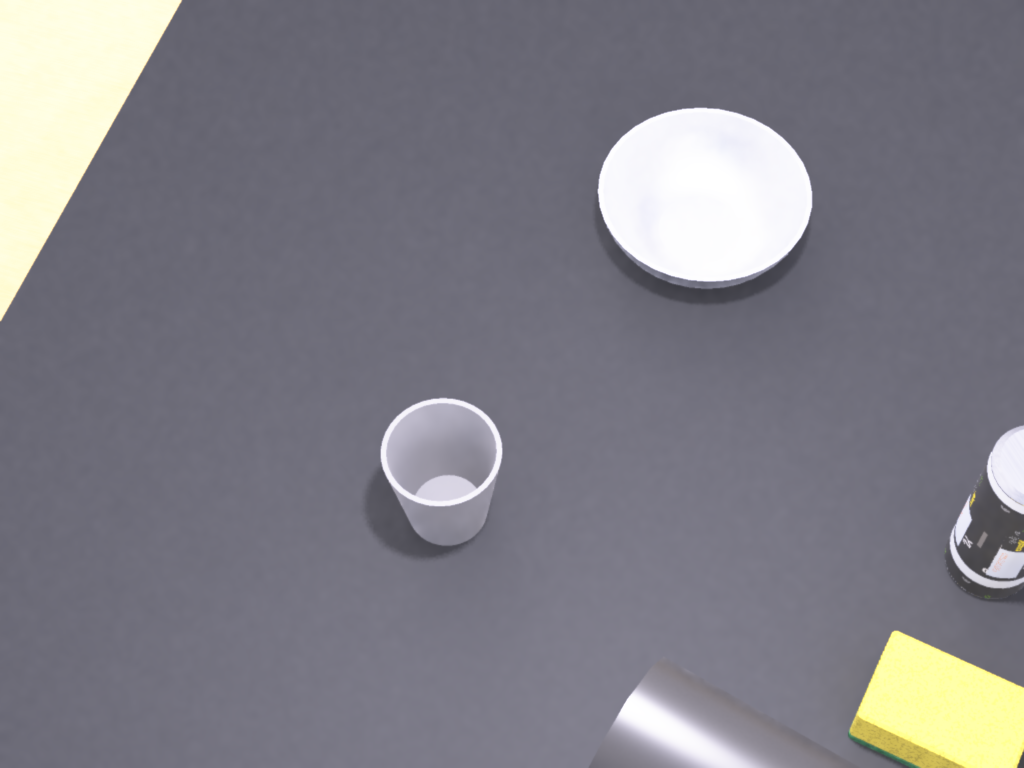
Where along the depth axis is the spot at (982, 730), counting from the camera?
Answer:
about 96 centimeters
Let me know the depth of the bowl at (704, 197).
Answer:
about 119 centimeters
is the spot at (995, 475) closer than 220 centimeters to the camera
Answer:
yes
